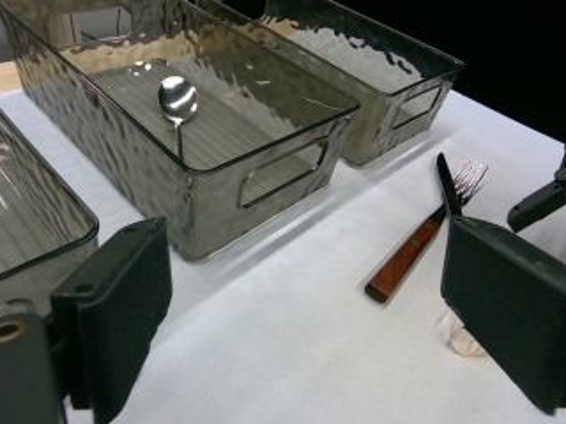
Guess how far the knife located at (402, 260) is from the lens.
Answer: The distance between the lens and the knife located at (402, 260) is 27.1 centimeters.
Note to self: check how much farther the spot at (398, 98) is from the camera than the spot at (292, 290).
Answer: Measured from the camera, the spot at (398, 98) sits behind the spot at (292, 290) by 7.0 centimeters.
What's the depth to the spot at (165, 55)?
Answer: The range from the camera to the spot at (165, 55) is 42.7 centimeters.
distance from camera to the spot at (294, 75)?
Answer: The range from the camera to the spot at (294, 75) is 31.4 centimeters.
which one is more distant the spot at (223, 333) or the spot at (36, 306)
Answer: Between the spot at (223, 333) and the spot at (36, 306), the object deeper in the scene is the spot at (223, 333).
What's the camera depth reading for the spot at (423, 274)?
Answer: The camera sees the spot at (423, 274) at a depth of 27.8 centimeters.
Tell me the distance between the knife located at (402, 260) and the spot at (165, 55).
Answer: The spot at (165, 55) lies at a distance from the knife located at (402, 260) of about 33.9 centimeters.
